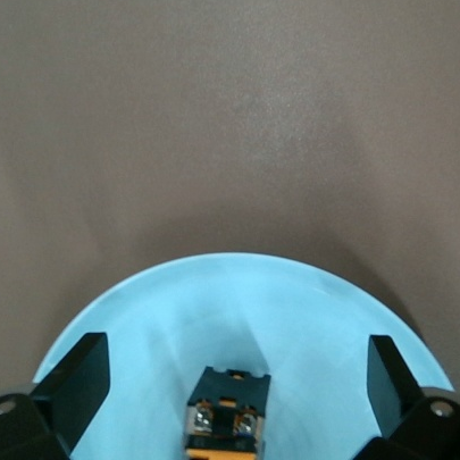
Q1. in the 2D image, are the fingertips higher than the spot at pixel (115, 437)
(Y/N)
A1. Y

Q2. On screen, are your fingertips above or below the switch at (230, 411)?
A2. above

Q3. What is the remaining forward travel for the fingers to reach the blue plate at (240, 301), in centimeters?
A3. 2.4 cm

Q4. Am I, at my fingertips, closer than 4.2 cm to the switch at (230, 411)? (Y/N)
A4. Y

